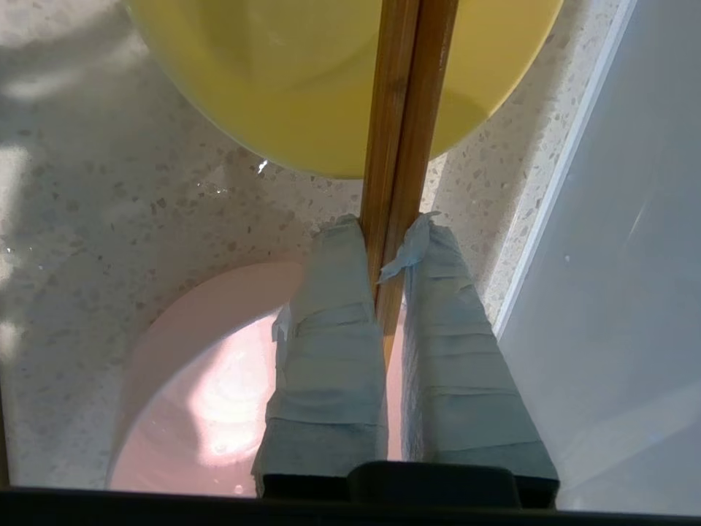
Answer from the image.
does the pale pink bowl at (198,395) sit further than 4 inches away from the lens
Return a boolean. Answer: True
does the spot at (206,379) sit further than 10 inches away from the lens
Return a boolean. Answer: False
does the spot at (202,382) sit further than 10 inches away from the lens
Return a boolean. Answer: False
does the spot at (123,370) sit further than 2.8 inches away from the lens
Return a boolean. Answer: True
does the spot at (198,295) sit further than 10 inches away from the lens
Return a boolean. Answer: False
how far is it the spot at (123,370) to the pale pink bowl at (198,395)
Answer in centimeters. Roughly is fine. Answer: Estimated: 4 centimeters.
